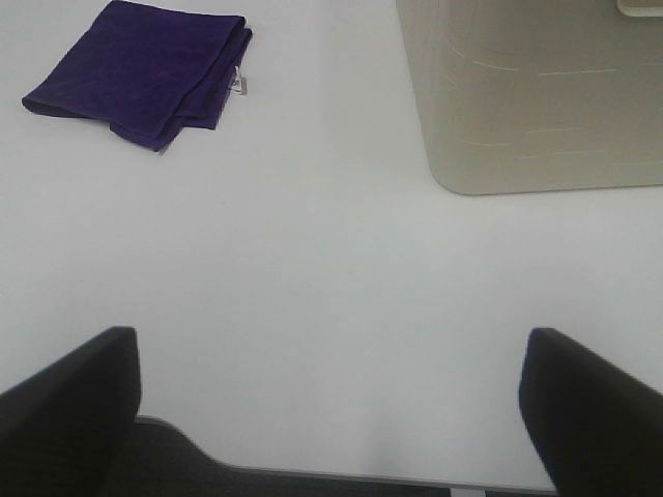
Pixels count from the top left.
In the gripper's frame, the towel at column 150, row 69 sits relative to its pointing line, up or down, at 3.9 cm up.
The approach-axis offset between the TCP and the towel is 40.2 cm.
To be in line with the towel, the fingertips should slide 15.8 cm to the left.
